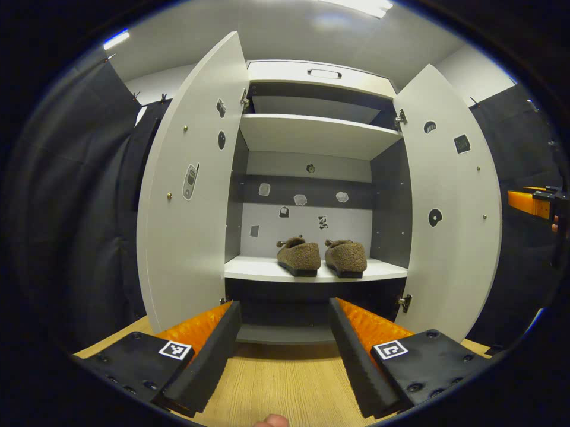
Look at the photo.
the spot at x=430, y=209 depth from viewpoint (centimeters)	39.7
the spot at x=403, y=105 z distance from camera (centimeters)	46.1
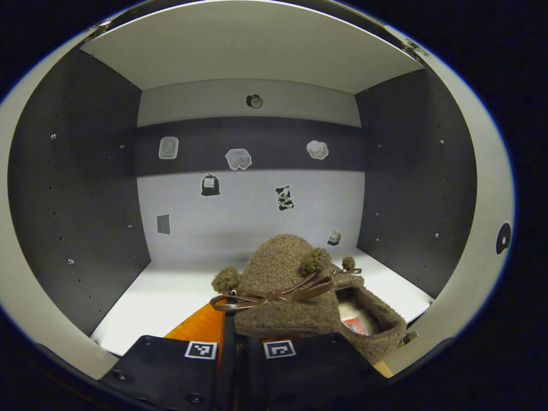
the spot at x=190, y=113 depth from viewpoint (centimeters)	27.3
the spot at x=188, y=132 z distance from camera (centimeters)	27.8
